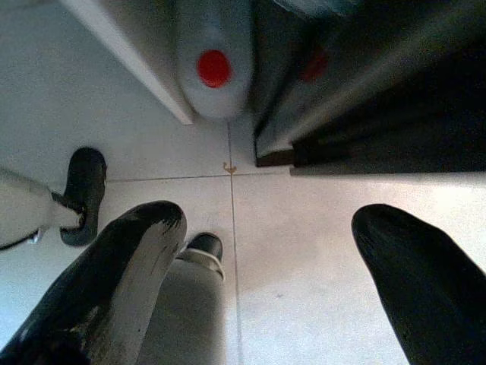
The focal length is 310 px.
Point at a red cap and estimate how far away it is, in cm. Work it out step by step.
Location: (213, 68)
Endpoints: (200, 55), (226, 81)
Size in pixels = √((226 - 200)² + (81 - 55)²) = 37 px
Physical size ≈ 4.7 cm
Depth = focal length · physical size / size in pixels = 310 · 4.7 / 37 = 39.4 cm
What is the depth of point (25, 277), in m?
0.646
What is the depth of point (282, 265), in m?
0.614
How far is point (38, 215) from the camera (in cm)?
40.2
